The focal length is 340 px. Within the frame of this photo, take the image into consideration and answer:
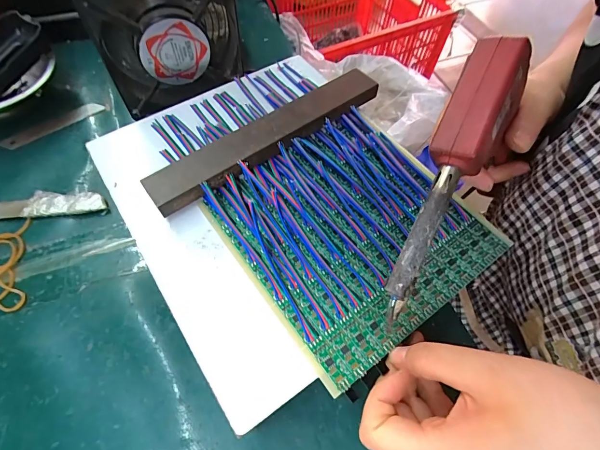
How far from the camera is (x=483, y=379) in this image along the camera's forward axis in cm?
16.8

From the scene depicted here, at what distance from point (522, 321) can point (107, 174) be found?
33.4 cm

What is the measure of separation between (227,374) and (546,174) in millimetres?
243

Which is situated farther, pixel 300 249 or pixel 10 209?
pixel 10 209

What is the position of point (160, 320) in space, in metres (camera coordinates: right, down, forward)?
(-0.102, 0.069, 0.248)

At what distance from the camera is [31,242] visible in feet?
0.896

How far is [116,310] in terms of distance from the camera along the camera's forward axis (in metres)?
0.248

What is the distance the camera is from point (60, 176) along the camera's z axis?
304 millimetres

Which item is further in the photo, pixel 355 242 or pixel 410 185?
pixel 410 185

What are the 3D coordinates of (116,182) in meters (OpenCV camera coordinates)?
(-0.144, -0.033, 0.265)

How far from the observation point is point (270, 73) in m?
0.331

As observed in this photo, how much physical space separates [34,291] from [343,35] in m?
1.587

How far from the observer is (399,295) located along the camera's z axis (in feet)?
0.625

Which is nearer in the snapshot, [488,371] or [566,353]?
[488,371]

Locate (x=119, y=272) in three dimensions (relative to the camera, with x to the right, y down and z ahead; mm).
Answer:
(-139, 36, 263)

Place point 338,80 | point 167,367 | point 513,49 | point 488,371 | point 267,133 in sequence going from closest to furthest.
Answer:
point 488,371
point 513,49
point 167,367
point 267,133
point 338,80

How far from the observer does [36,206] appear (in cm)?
28.2

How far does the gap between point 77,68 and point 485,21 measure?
7.836 feet

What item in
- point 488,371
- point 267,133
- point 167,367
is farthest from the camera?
point 267,133

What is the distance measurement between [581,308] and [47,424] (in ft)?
1.094

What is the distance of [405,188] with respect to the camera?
0.887 ft

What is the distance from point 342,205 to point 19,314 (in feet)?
0.815

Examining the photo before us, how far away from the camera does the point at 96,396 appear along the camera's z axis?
22.3cm
